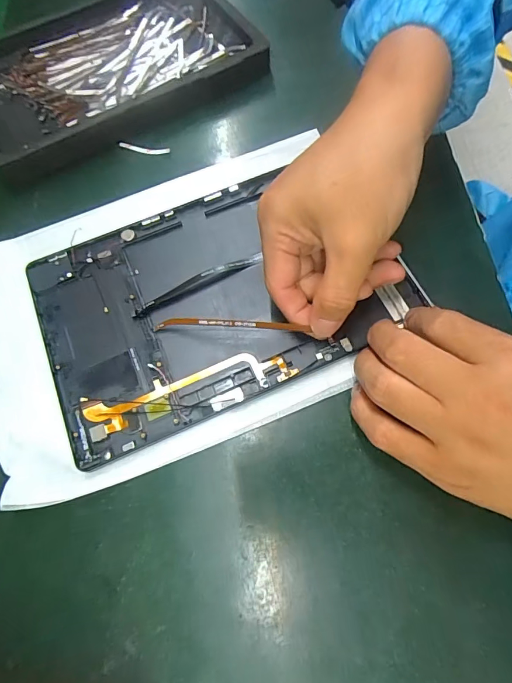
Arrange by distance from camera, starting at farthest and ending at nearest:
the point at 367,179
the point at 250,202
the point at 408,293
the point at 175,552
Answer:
1. the point at 250,202
2. the point at 408,293
3. the point at 175,552
4. the point at 367,179

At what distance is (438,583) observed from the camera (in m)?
0.21

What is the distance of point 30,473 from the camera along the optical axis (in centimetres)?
22.9

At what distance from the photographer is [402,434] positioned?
0.20m

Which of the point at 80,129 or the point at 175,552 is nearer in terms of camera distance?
the point at 175,552

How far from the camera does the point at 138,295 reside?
0.28 metres

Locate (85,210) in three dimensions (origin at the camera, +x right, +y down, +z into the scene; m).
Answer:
(-0.127, -0.098, 0.305)

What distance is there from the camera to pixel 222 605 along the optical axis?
0.692 feet

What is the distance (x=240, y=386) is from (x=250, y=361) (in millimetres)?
17

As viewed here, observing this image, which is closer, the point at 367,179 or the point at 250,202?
the point at 367,179

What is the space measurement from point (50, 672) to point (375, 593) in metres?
0.17

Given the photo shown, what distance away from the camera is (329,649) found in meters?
0.20

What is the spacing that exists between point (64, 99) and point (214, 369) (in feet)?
0.87

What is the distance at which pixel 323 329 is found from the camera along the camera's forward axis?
24.5 cm

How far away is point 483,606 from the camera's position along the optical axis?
207 mm

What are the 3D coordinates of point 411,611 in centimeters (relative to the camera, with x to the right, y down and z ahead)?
(7.9, 13.7, 20.7)

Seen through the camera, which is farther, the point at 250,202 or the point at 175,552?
the point at 250,202

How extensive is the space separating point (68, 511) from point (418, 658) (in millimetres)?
198

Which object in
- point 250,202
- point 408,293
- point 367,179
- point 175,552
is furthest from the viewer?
point 250,202

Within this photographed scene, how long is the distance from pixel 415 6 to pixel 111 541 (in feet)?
1.06

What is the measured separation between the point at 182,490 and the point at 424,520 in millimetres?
134

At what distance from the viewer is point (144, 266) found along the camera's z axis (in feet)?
0.94

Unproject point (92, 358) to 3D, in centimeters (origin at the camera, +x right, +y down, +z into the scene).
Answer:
(-10.5, 1.1, 26.2)
